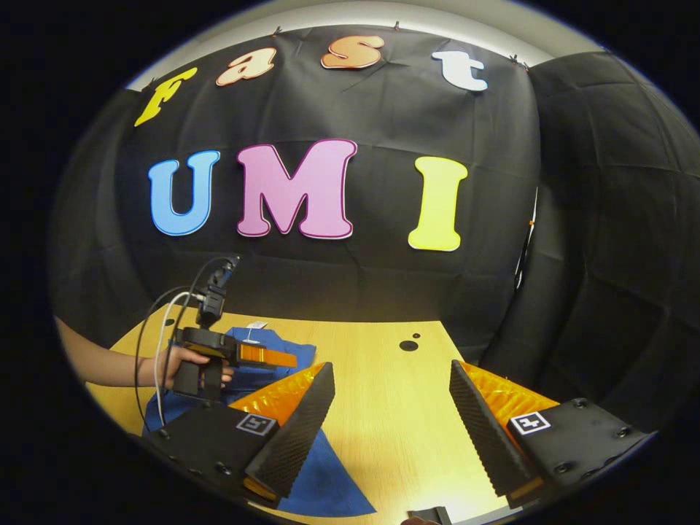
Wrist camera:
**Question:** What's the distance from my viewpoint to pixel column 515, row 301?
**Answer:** The estimated depth of pixel column 515, row 301 from the camera is 69.2cm.

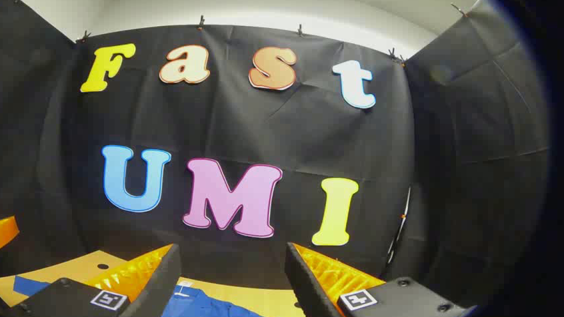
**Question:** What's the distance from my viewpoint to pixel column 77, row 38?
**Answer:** The estimated depth of pixel column 77, row 38 from the camera is 57.7cm.

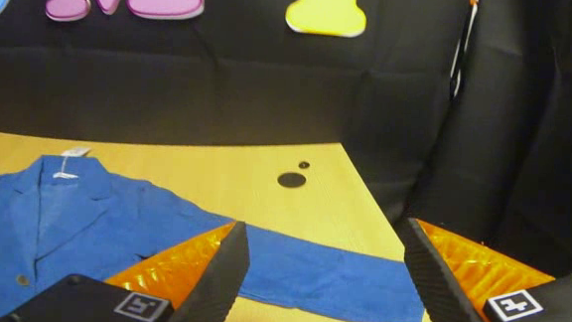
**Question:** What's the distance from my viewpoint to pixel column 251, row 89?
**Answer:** The estimated depth of pixel column 251, row 89 from the camera is 63.2cm.

